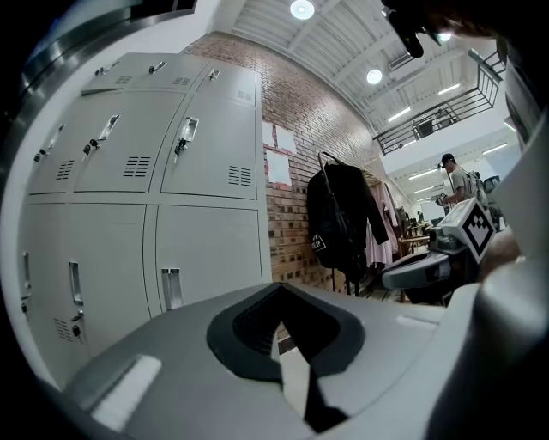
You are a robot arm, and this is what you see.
Quick check: how far is pixel x=395, y=215 from pixel x=239, y=242? Report lengths in centimetres. Write numbers in words. one hundred fifty-three centimetres
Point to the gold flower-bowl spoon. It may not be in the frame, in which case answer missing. missing
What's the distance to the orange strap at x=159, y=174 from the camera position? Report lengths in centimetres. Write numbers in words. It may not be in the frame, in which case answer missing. missing
From the camera, how far is pixel x=387, y=195? Report lengths in centimetres. Write numbers in words. one hundred eleven centimetres
Do you see a black jacket anywhere? yes
